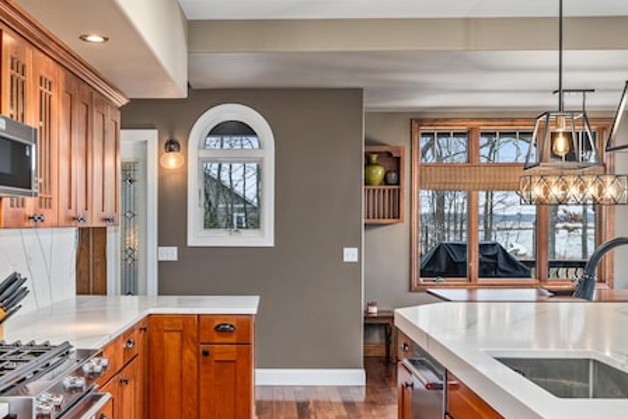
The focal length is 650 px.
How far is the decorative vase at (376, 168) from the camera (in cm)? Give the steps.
Endpoints: (374, 153), (374, 186)
True size ≈ 31.5 cm
Size in the image = 186 − 153 = 33 px
Depth = focal length × true size ÷ size in the image = 650 × 31.5 ÷ 33 = 620.5 cm
